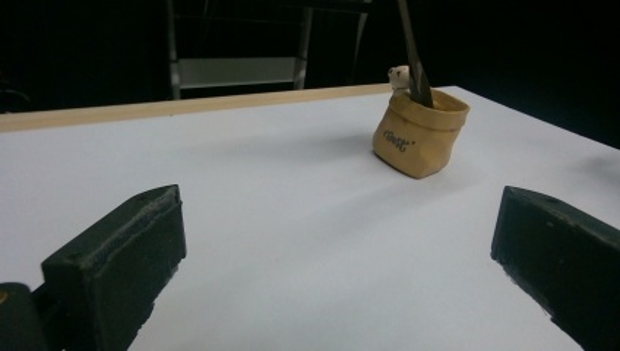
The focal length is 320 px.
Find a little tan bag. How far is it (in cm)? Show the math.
Position in the image: (418, 129)
Opposite edges: (385, 115), (452, 146)
Apparent size = √((452 - 385)² + (146 - 115)²) = 74 px
Physical size ≈ 7.7 cm
Distance = focal length × physical size / apparent size = 320 × 7.7 / 74 = 33.3 cm
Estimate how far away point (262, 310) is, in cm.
18.9
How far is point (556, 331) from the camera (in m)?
0.206
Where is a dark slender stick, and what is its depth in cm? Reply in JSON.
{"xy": [418, 81], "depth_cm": 29.1}
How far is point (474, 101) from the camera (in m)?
0.618
